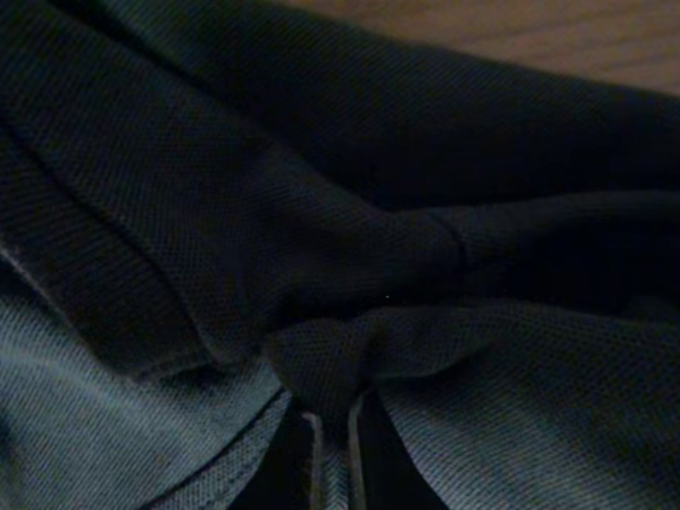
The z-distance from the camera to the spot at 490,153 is 9.7 centimeters.
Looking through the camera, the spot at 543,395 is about 8.5 centimeters away.
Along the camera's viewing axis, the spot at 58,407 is 10.3 centimeters out.
